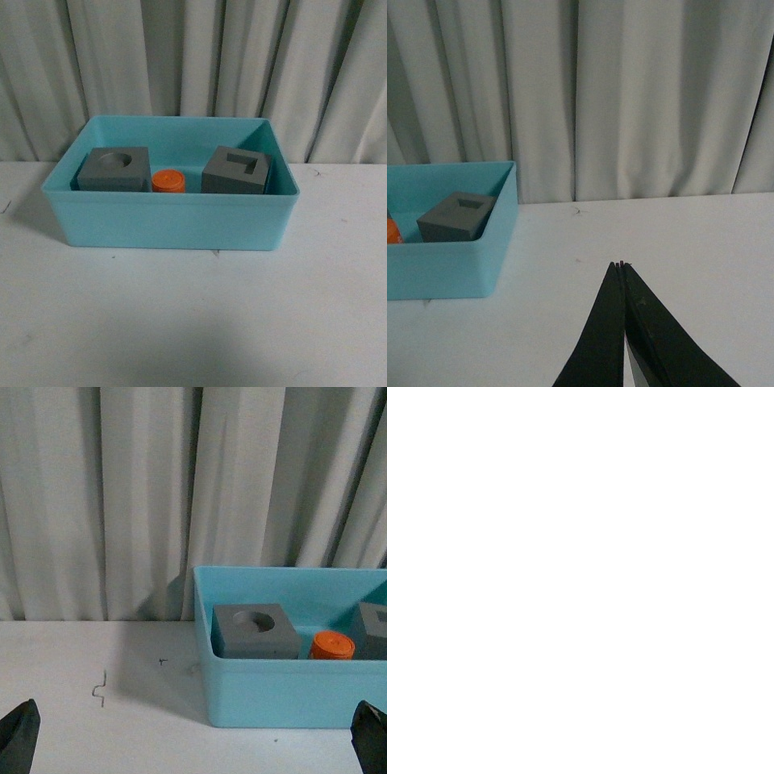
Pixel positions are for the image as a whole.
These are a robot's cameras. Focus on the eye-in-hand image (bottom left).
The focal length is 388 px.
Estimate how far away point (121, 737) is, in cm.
43.2
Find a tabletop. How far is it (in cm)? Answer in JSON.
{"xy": [101, 689], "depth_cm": 50.0}
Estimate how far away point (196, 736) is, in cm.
43.5
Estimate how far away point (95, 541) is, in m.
0.563
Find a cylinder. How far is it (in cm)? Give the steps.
Position in the image: (333, 644)
Endpoints: (312, 644), (354, 644)
Apparent size = 354 - 312 = 42 px
Physical size ≈ 4.8 cm
Distance = focal length × physical size / apparent size = 388 × 4.8 / 42 = 44.3 cm
